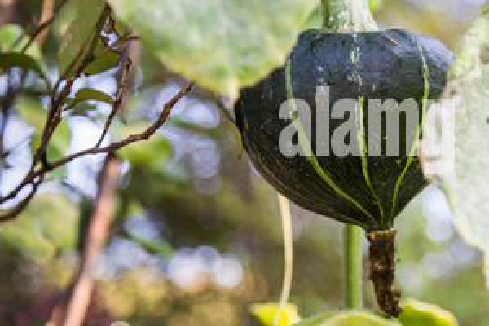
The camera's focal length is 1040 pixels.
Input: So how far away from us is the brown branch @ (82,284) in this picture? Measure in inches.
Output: 32.8
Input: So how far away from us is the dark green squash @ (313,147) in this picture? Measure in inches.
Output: 20.8
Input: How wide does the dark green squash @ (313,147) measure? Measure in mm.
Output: 92
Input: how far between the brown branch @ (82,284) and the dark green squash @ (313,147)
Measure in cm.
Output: 38.2
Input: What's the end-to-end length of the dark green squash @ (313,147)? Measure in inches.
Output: 5.7
